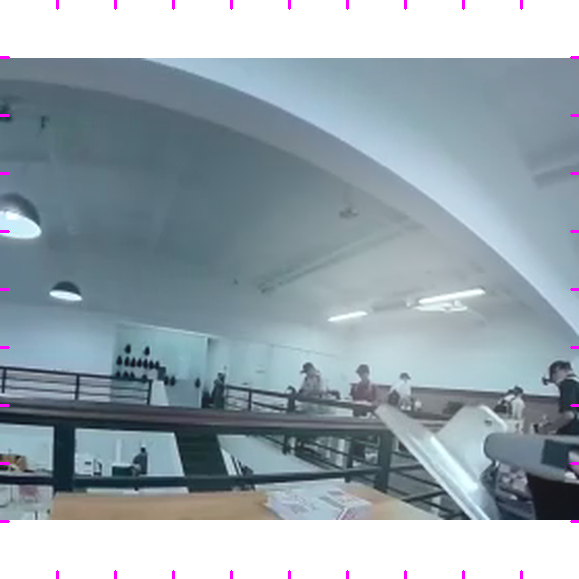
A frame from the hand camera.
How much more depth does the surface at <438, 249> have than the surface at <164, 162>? The front-to-back separation from the surface at <164, 162> back to the surface at <438, 249> is 4 ft.
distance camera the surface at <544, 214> From the viewpoint of this photo, the surface at <544, 214> is 11 ft away.
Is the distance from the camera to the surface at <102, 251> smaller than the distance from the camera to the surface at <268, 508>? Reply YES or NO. NO
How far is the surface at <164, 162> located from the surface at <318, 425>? In the real scene, the surface at <164, 162> and the surface at <318, 425> are separated by 14 ft, point to point.
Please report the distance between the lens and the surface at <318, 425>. The estimated depth of the surface at <318, 425> from the camera is 4 ft.
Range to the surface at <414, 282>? From the viewpoint of this photo, the surface at <414, 282> is 22 ft away.
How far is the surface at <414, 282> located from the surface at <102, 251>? The distance from the surface at <414, 282> to the surface at <102, 251> is 22 ft.
